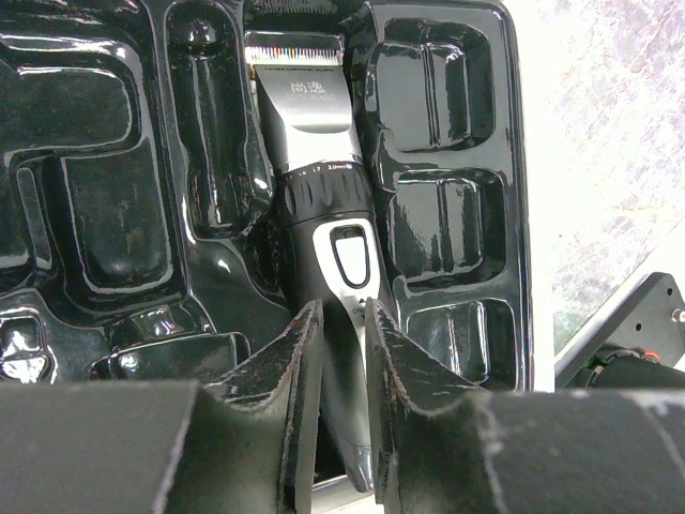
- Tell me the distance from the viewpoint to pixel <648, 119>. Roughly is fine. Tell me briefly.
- Close to 30 cm.
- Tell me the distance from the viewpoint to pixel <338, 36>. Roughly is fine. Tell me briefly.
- Close to 17 cm.
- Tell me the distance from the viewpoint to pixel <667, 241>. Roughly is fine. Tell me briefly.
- Close to 32 cm.
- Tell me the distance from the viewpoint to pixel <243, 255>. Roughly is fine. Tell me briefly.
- Close to 15 cm.
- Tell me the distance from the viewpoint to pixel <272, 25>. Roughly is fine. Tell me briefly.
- Close to 16 cm.
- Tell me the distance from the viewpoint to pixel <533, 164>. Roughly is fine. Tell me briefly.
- Close to 19 cm.
